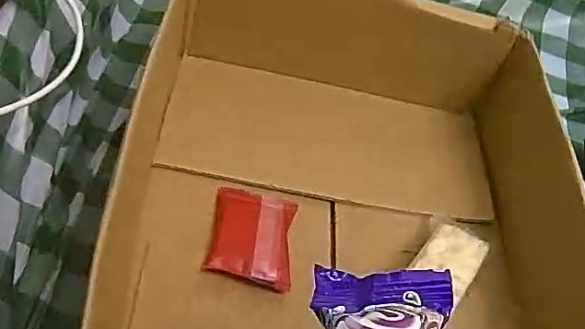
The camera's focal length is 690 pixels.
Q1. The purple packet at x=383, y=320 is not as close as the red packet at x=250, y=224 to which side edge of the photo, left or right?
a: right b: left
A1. b

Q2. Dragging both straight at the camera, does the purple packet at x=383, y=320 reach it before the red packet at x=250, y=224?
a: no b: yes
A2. b

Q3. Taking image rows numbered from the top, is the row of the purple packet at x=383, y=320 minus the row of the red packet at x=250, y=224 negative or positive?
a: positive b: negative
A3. a

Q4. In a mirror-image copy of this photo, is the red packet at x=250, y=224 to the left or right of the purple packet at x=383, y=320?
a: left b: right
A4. b

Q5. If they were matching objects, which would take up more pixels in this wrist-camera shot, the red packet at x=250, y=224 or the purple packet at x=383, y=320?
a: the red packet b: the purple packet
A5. b

